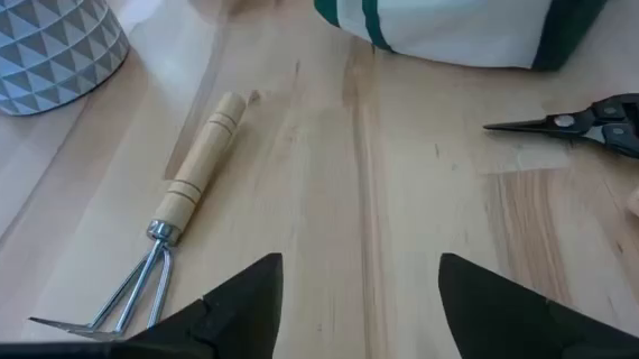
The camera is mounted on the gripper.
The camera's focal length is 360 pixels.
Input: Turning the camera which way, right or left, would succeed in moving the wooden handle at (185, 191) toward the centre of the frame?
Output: left
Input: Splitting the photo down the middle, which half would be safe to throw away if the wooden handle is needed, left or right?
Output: right
